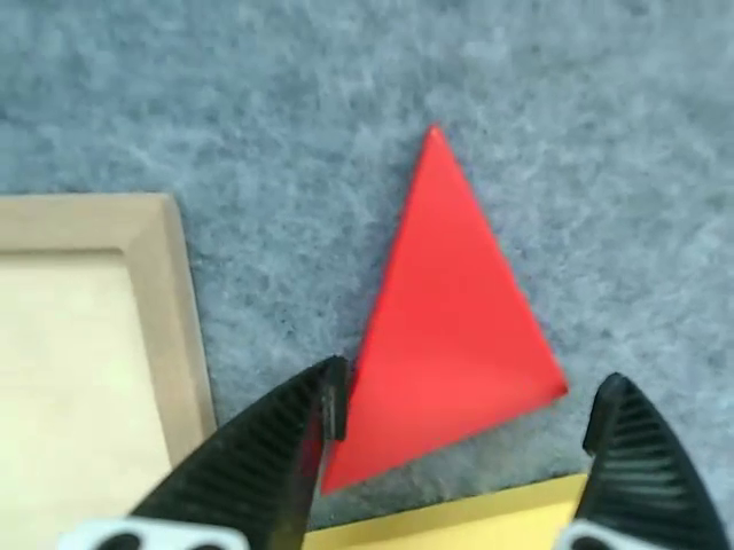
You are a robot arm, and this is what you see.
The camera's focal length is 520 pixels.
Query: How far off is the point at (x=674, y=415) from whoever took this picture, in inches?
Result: It's 5.2 inches away.
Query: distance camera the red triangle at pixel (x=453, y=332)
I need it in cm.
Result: Looks like 11.7 centimetres.
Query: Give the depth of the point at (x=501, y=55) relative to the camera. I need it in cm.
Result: 10.1 centimetres from the camera.
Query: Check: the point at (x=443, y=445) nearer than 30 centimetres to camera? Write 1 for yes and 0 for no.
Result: 1
